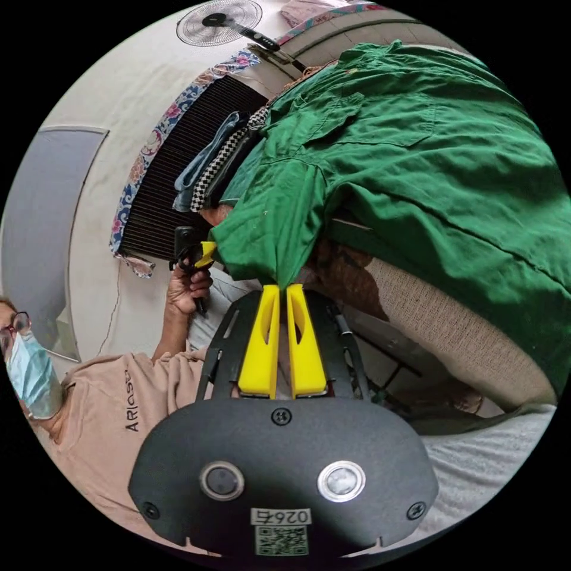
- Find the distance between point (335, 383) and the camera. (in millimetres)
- 61 mm
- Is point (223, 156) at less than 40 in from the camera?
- yes
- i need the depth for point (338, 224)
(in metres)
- 0.187 m
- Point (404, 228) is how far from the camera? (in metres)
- 0.113 m
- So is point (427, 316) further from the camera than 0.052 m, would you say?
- yes
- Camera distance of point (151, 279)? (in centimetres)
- 109.7 cm
